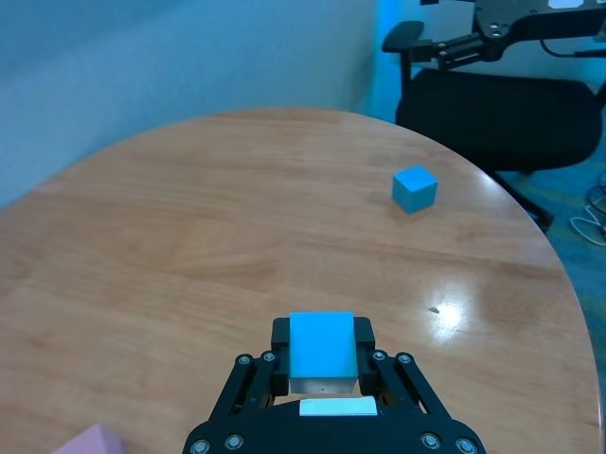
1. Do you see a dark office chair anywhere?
Yes.
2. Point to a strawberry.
The camera can't see the strawberry from here.
